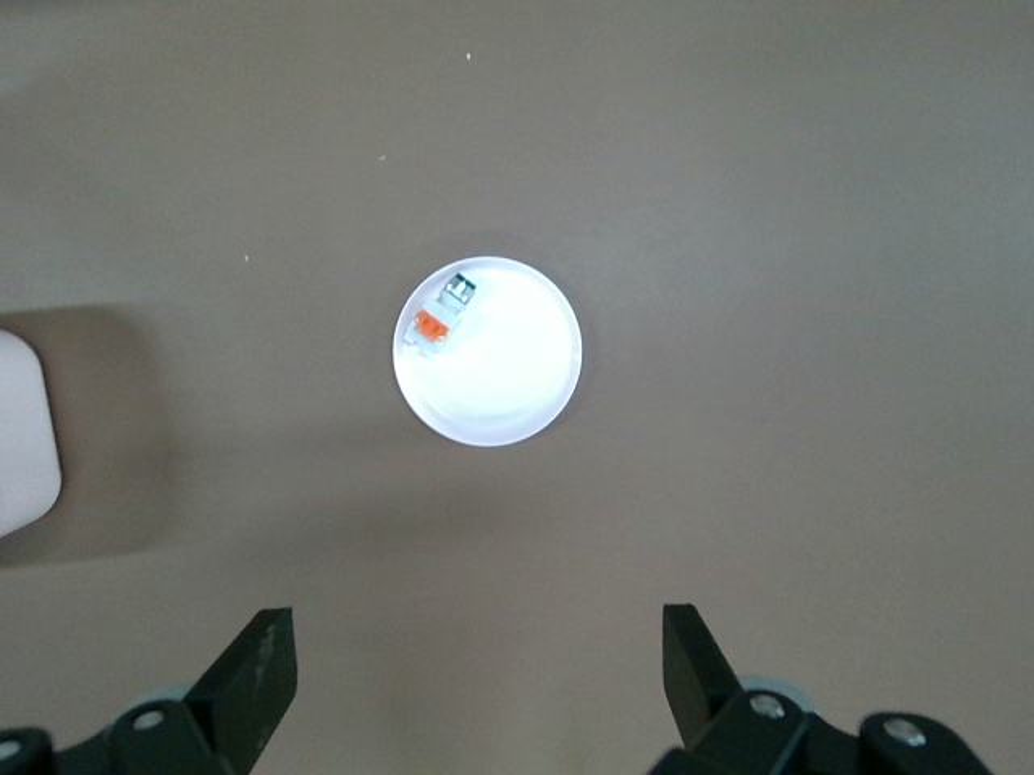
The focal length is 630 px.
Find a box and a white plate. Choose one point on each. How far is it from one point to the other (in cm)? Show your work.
Box: at (25, 428), depth ≈ 58.0 cm
White plate: at (501, 378), depth ≈ 63.0 cm
Offset across the image ≈ 44.8 cm
Depth offset = 63.0 - 58.0 = 5.0 cm
Straight-line distance = √(offset across the image² + depth offset²) = √(44.8² + 5.0²) = 45.1 cm
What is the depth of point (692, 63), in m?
0.604
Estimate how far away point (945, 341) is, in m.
0.630
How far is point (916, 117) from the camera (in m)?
0.609
